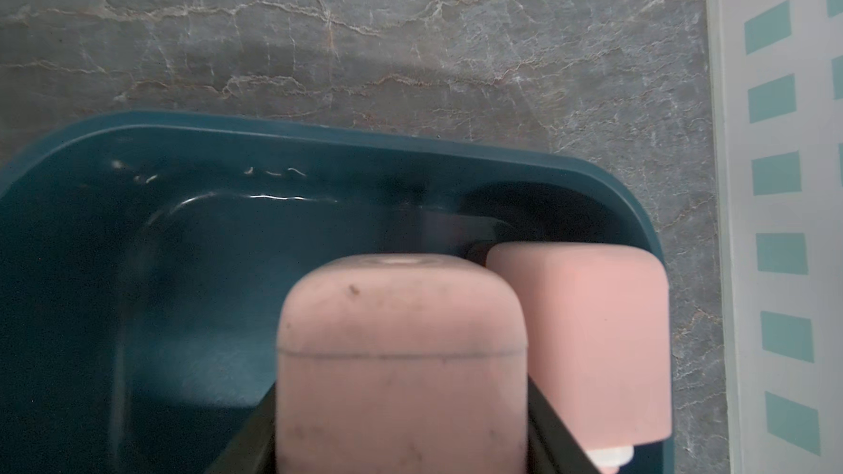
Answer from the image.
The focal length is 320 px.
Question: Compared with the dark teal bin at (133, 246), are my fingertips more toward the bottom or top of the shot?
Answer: Bottom.

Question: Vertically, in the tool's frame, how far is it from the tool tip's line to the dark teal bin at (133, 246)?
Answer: Up 0.007 meters.

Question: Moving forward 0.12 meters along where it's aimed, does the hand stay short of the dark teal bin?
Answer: No.

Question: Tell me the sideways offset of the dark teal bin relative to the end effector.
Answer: Left 0.125 meters.

